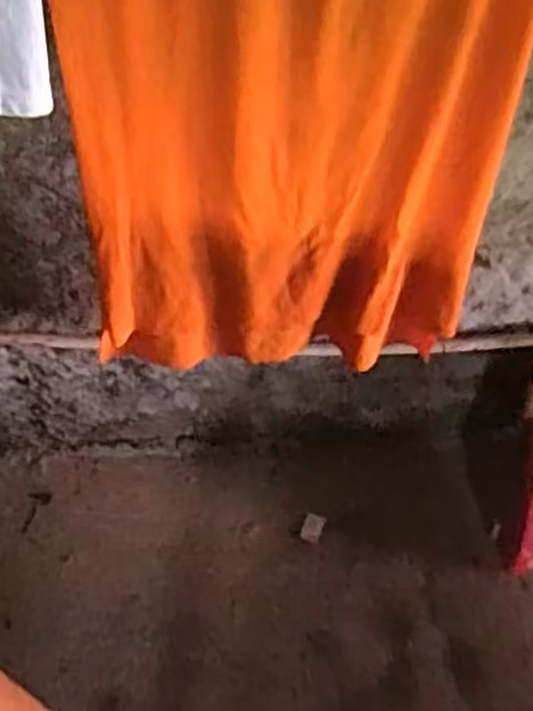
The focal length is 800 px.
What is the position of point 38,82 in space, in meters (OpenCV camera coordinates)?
(-0.226, -0.269, 0.773)

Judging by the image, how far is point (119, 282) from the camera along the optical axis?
3.471 ft

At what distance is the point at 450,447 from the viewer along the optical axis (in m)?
1.621

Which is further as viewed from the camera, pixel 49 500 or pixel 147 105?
pixel 49 500

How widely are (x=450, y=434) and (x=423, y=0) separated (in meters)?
1.001

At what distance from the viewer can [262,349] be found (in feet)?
3.807

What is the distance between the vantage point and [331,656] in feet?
4.982

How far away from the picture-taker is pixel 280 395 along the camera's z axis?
4.977ft

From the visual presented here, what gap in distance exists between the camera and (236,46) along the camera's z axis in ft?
2.707

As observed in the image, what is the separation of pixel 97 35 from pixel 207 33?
0.115 m

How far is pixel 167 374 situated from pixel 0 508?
1.410 ft

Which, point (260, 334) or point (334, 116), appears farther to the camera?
point (260, 334)

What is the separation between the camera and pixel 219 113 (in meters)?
0.888

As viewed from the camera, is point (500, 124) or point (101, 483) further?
point (101, 483)

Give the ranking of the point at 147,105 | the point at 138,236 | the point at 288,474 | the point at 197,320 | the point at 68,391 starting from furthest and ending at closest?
the point at 288,474 → the point at 68,391 → the point at 197,320 → the point at 138,236 → the point at 147,105

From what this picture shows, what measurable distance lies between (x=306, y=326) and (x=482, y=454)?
2.155ft

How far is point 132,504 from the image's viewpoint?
5.240 ft

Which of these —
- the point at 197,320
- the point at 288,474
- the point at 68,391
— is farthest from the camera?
the point at 288,474

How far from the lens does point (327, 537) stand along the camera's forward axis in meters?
1.591

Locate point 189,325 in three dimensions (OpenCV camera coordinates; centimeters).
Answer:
(-10.8, -4.4, 113.1)

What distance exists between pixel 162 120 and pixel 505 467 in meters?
1.027

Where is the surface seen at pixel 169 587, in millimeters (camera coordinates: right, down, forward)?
(-184, 434, 1569)

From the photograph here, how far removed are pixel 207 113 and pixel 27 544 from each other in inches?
39.83
